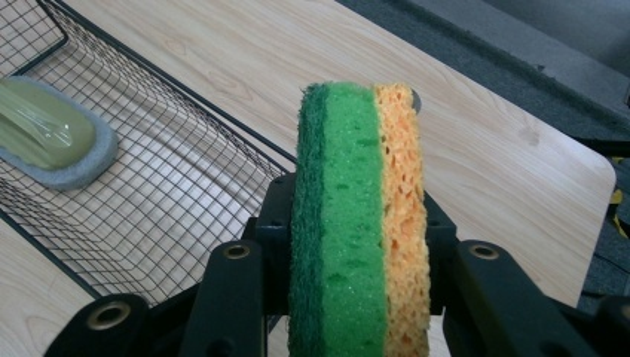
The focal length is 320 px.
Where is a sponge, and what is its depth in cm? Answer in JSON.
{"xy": [64, 171], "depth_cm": 28.6}
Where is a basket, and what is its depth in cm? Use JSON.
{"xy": [130, 231], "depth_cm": 29.1}
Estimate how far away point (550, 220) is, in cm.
33.2
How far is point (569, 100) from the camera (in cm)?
120.2
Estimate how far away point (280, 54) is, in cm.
38.0
